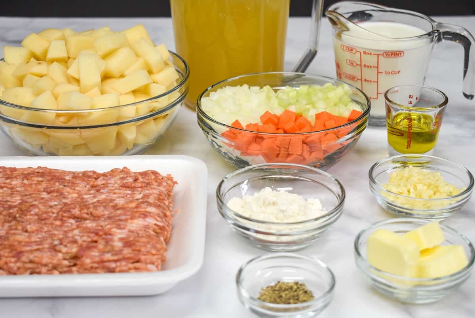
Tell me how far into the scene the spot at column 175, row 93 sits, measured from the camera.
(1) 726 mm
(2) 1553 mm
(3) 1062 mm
1
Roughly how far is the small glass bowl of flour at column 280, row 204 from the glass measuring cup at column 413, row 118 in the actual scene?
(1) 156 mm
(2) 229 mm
1
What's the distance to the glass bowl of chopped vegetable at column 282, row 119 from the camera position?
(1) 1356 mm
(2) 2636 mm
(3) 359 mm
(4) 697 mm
4
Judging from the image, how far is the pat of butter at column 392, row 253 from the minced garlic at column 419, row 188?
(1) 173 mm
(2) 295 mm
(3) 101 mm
3
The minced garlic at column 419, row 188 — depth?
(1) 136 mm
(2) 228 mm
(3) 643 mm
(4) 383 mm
3
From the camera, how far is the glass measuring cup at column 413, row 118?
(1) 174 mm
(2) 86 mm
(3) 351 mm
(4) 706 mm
4
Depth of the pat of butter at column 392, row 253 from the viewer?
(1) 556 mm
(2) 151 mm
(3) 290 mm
1
